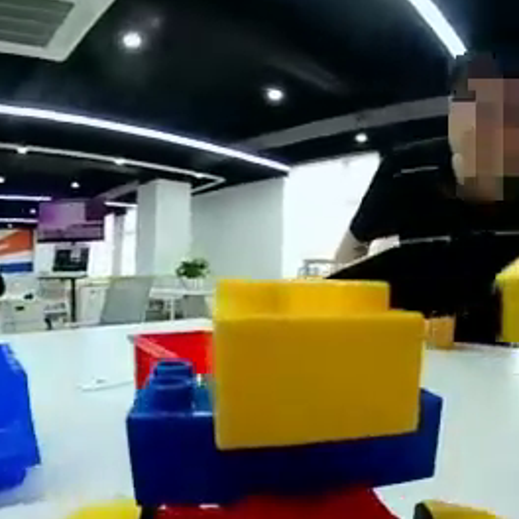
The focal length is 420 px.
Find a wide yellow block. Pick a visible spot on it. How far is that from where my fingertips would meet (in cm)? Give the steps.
Where the fingertips would meet: at (263, 472), depth ≈ 12.4 cm
Wide yellow block: at (315, 362), depth ≈ 7.5 cm
Forward = object depth − fingertip depth = 7.5 − 12.4 = -4.9 cm
Right of the fingertips ≈ 1.1 cm
Down from the fingertips ≈ -4.1 cm
Distance = √(forward² + right² + down²) = √((-4.9)² + 1.1² + (-4.1)²) = 6.5 cm
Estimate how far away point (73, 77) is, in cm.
294.2
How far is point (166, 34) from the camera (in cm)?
257.6
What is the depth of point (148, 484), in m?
0.078
